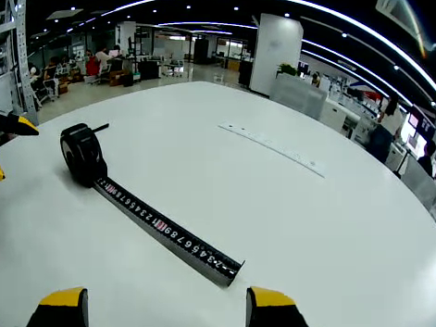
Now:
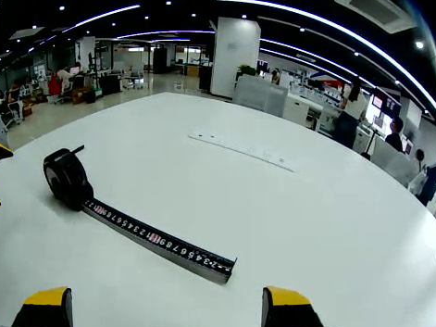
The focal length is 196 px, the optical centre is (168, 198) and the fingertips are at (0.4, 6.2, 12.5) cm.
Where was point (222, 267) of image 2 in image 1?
[227, 268]
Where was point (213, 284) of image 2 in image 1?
[214, 286]
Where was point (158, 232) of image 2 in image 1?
[165, 220]
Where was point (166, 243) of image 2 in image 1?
[171, 232]
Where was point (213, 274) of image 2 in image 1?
[215, 275]
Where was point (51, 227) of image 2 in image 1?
[61, 201]
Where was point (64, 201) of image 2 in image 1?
[76, 176]
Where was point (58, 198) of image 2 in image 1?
[72, 173]
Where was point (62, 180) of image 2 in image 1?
[76, 154]
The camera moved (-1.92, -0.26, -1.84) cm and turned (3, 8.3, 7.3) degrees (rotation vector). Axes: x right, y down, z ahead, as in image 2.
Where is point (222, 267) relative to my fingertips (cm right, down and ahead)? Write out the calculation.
In image 1: (227, 268)
Lens distortion: small
With the camera's turn undone = (227, 268) rotated by (-3, -8.3, -7.3) degrees = (207, 271)
Shift in x = 207 - 222 = -15 px
Pixels from centre = 207 - 168 = 39 px
Depth = (focal length * move right - pixels from centre * move ahead) / shift = (196 * (-1.92) - 39 * (-1.84)) / (-15) = (-376.32 - (-71.76)) / (-15) = -304.56 / (-15) = 20.3 cm
Right of the camera ≈ 5.9 cm
Down from the camera ≈ 7.6 cm
Offset = (right, down, depth) - fingertips = (5.9, 7.6, 20.3) - (0.4, 6.2, 12.5) = (5.5, 1.4, 7.8) cm
If I closed now, would that point be between the fingertips? no
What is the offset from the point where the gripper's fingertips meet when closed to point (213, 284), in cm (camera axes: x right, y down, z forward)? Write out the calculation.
In image 1: (214, 286)
Lens distortion: large, but it has little effect on this depth
With the camera's turn undone = (214, 286) rotated by (-3, -8.3, -7.3) degrees = (197, 291)
Shift in x = 197 - 213 = -16 px
Pixels from centre = 197 - 168 = 29 px
Depth = (focal length * move right - pixels from centre * move ahead) / shift = (196 * (-1.92) - 29 * (-1.84)) / (-16) = (-376.32 - (-53.36)) / (-16) = -322.96 / (-16) = 20.2 cm
Right of the camera ≈ 5.0 cm
Down from the camera ≈ 9.7 cm
Offset = (right, down, depth) - fingertips = (5.0, 9.7, 20.2) - (0.4, 6.2, 12.5) = (4.6, 3.5, 7.7) cm
If I closed now, would that point be between the fingertips? no
